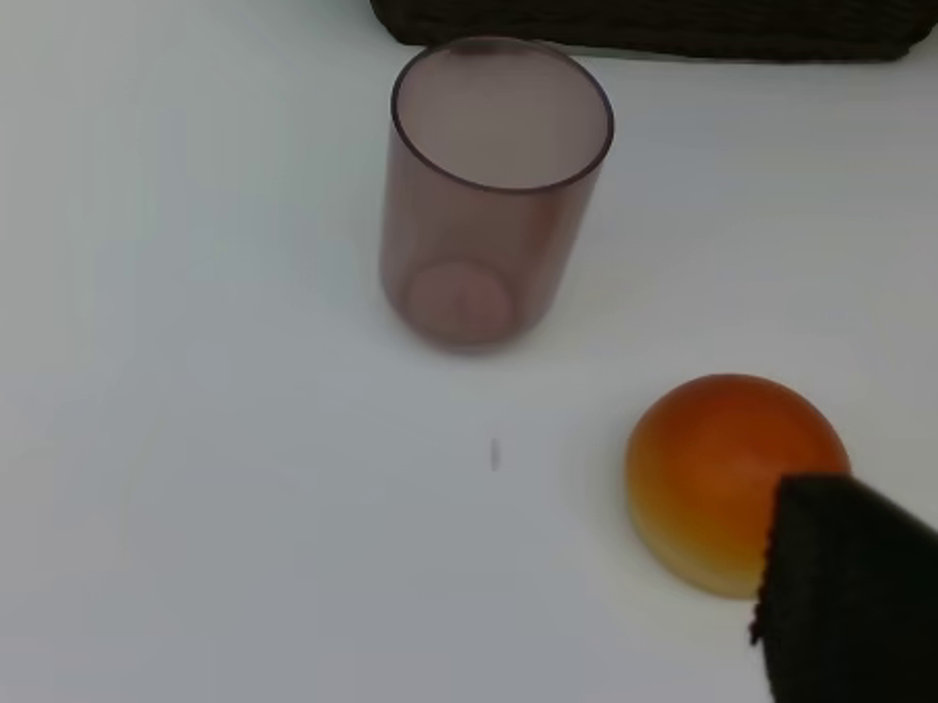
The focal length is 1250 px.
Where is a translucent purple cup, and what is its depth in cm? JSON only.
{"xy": [505, 129], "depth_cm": 43.6}
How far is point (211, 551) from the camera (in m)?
0.404
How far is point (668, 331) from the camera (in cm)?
46.9
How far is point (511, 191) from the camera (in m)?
0.377
